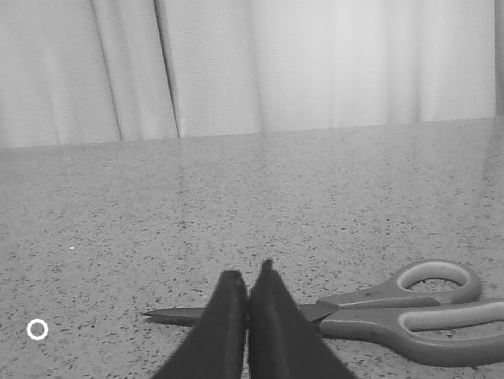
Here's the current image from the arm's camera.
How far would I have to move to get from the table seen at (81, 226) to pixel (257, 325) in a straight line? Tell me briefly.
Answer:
Around 329 millimeters, point to point.
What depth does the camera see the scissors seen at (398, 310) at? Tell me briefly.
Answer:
Around 258 millimeters.
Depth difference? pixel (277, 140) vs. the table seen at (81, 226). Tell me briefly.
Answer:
Estimated 181 millimeters.
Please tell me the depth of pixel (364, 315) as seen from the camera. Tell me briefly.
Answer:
257 millimeters, roughly.
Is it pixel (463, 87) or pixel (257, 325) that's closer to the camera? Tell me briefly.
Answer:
Pixel (257, 325), I think.
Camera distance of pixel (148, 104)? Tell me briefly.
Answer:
Depth: 592 millimeters.
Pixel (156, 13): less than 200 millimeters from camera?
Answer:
No.
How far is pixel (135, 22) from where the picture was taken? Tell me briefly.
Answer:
It's about 550 millimeters away.
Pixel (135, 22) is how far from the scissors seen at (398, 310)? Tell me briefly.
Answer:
Looks like 437 millimeters.
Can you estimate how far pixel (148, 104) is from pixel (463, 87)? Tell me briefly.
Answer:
~380 millimeters
